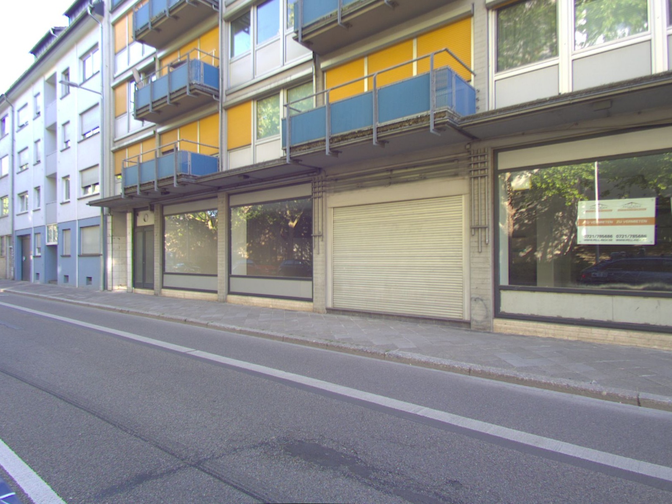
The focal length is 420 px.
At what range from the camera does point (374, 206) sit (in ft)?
31.7

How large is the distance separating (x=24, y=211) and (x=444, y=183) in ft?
98.4

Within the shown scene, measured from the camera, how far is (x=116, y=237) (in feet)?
58.8

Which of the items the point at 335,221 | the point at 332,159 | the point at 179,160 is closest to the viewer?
the point at 332,159

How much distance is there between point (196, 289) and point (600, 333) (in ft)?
37.0

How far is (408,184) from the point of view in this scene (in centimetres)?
916

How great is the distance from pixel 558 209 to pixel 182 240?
1289 centimetres

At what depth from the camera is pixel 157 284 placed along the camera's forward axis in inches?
603

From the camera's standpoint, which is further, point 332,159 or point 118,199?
point 118,199

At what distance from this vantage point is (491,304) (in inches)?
315

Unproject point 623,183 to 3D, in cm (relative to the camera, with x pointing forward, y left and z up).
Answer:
(1186, -767, 180)

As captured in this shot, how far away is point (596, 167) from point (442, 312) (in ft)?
12.2

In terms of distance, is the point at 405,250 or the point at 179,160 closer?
the point at 405,250

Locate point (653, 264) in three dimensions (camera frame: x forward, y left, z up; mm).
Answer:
(18041, -12843, -480)

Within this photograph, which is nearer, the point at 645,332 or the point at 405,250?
the point at 645,332

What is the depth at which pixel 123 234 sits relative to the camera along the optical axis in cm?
1815

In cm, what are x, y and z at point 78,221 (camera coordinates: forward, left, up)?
(2016, 1294, 148)

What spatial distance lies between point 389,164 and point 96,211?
1546 cm

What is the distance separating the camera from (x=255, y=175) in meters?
11.2

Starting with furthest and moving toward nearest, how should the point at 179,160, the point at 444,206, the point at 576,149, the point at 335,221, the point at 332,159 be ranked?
1. the point at 179,160
2. the point at 335,221
3. the point at 332,159
4. the point at 444,206
5. the point at 576,149

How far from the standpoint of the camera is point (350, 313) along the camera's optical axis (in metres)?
10.00

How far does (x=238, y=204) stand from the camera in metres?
12.6

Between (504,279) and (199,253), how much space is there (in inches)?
479
